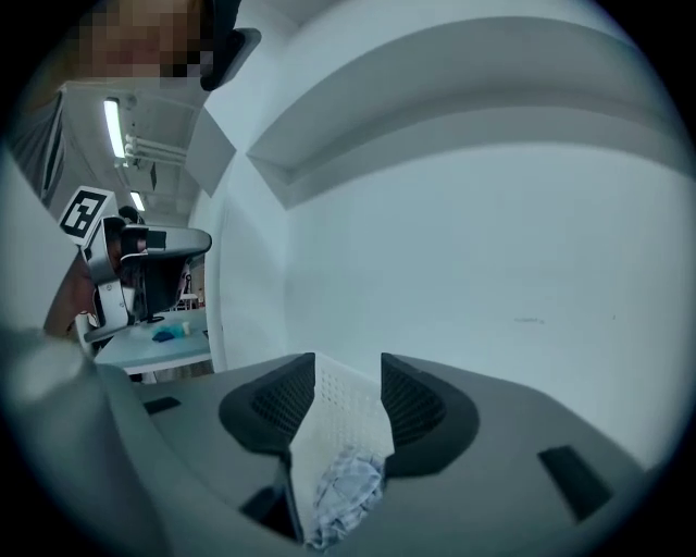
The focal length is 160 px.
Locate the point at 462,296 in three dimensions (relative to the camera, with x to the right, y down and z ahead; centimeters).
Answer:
(18.2, 3.0, 22.9)

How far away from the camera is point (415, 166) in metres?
0.27

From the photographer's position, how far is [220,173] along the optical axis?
46.1 centimetres

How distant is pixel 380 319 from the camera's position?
316 millimetres

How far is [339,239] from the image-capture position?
0.38 metres

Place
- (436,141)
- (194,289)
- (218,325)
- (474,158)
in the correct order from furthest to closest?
(194,289) > (218,325) > (436,141) > (474,158)

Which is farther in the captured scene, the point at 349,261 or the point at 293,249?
the point at 293,249

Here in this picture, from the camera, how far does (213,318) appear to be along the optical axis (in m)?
0.45

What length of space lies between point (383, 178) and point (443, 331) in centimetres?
31.2

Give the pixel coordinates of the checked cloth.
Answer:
[348,490]

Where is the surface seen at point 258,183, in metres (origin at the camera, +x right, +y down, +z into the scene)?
(-0.278, -0.294, 0.437)

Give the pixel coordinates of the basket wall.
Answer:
(343, 408)

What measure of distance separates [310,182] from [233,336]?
49.1cm

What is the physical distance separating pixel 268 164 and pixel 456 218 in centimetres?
55.9

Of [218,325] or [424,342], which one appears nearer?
[424,342]

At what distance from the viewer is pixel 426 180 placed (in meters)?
0.26

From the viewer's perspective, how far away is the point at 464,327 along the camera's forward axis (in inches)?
8.86

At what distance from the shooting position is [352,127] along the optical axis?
13.04 inches

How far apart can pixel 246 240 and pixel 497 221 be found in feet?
1.85
